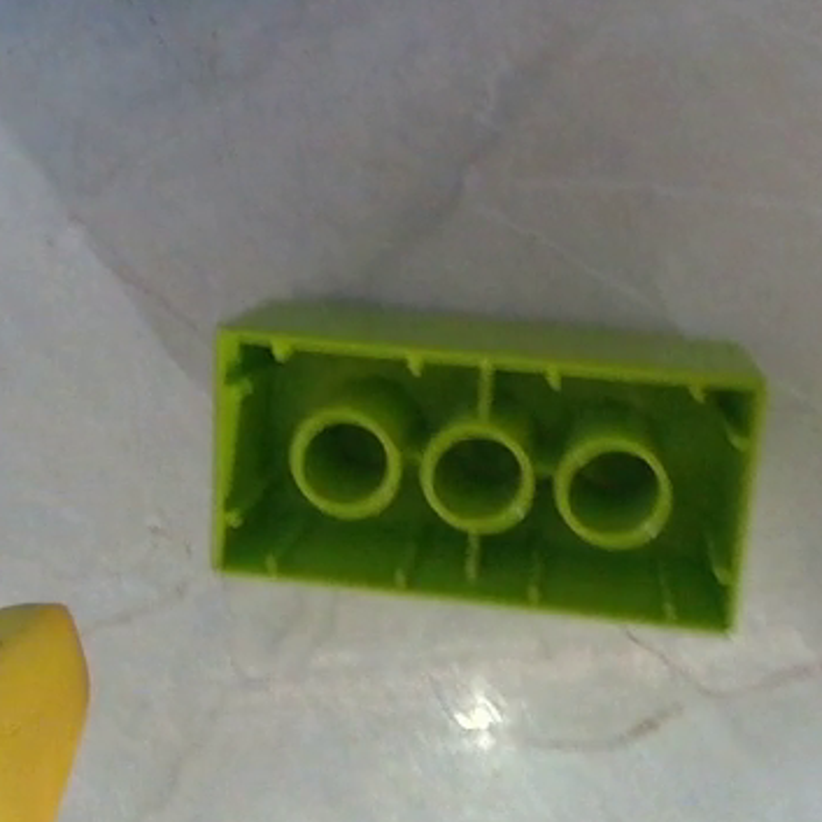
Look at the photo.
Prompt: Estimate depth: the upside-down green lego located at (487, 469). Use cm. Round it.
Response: 11

